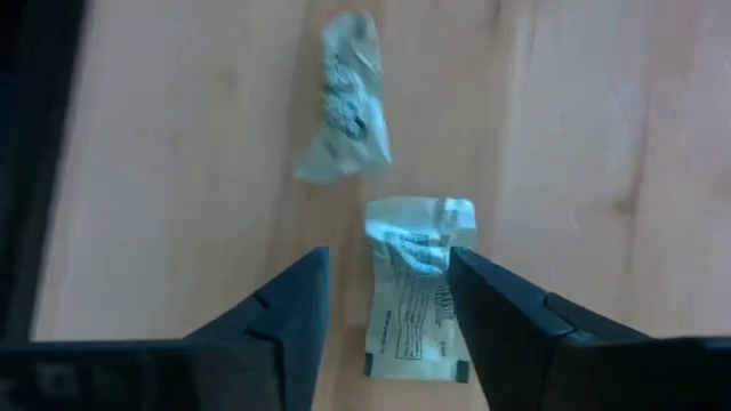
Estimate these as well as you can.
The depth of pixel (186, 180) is 0.119 meters.
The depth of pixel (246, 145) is 0.120 meters.
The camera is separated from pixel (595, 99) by 0.120 meters.
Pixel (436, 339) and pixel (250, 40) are 0.111 meters apart.
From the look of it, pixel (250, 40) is 0.122 meters from the camera.
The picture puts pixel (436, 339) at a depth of 0.108 meters.
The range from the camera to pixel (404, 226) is 0.110 meters.
